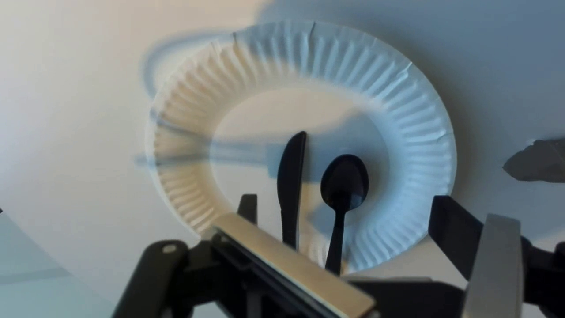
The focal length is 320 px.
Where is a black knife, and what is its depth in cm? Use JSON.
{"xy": [291, 190], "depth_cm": 25.6}
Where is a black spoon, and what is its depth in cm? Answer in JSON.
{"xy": [344, 183], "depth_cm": 23.9}
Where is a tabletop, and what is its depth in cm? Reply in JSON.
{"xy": [80, 133], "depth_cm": 26.7}
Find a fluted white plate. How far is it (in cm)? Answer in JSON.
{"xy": [426, 145], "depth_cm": 21.6}
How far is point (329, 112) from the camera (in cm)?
22.3
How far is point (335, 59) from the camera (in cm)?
19.4
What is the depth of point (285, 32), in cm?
18.7
